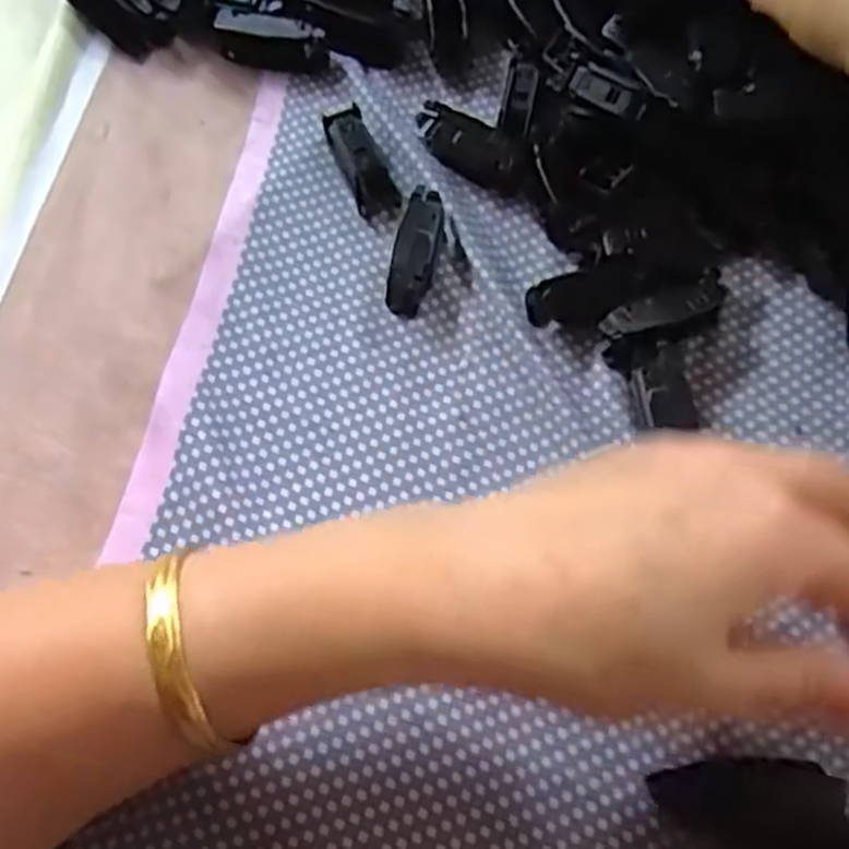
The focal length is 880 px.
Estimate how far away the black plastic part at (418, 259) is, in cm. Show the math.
Edge pixels: (432, 190), (398, 315)
Real size: about 5.0 cm
Apparent size = sqrt((432 - 398)^2 + (315 - 190)^2) = 130 px
Depth = focal length * real size / apparent size = 880 * 5.0 / 130 = 33.8 cm
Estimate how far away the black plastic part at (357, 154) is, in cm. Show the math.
Edge pixels: (343, 109), (392, 214)
Real size: about 4.7 cm
Apparent size = sqrt((392 - 343)^2 + (214 - 109)^2) = 116 px
Depth = focal length * real size / apparent size = 880 * 4.7 / 116 = 35.7 cm
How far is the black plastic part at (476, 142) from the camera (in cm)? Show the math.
Edge pixels: (415, 121), (522, 174)
Real size: about 4.8 cm
Apparent size = sqrt((522 - 415)^2 + (174 - 121)^2) = 119 px
Depth = focal length * real size / apparent size = 880 * 4.8 / 119 = 35.5 cm
